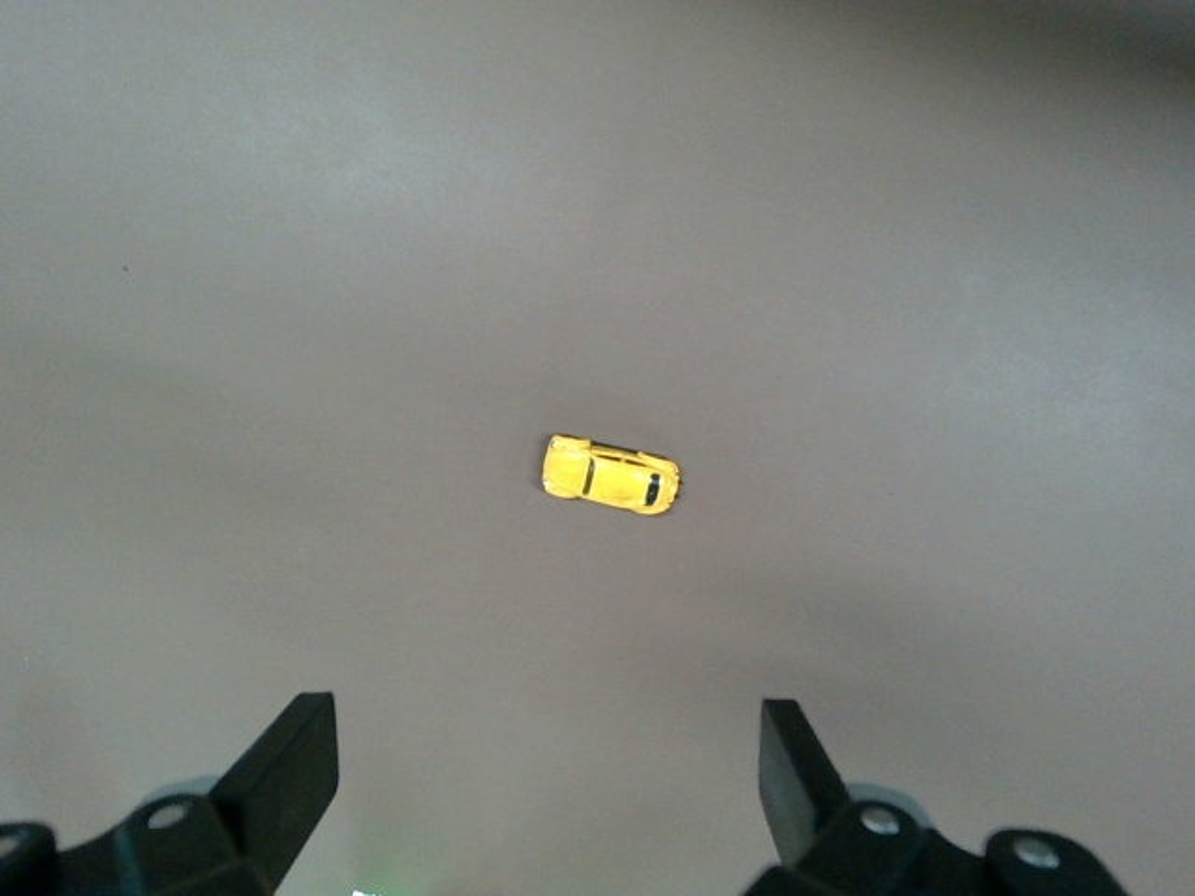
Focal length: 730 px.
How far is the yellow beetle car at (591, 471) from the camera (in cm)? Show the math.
True span ~ 10.7 cm
Edge pixels: (543, 462), (679, 489)
Span in the image = sqrt((679 - 543)**2 + (489 - 462)**2) = 139 px
Depth = focal length * true span / span in the image = 730 * 10.7 / 139 = 56.2 cm
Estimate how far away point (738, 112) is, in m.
0.535
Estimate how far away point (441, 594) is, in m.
0.605
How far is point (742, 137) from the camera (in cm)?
53.8
